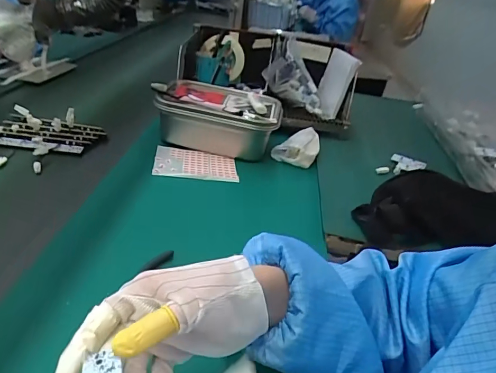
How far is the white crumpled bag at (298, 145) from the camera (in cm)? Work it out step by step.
Edge pixels: (271, 150), (319, 150)
True size ≈ 9.8 cm
Size in the image = 319 − 271 = 48 px
Focal length ≈ 390 px
Distance = focal length × true size ÷ size in the image = 390 × 9.8 ÷ 48 = 79.6 cm
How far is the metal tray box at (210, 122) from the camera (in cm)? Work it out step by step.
Edge pixels: (154, 97), (281, 124)
True size ≈ 26.3 cm
Size in the image = √((281 − 154)² + (124 − 97)²) = 130 px
Distance = focal length × true size ÷ size in the image = 390 × 26.3 ÷ 130 = 78.9 cm
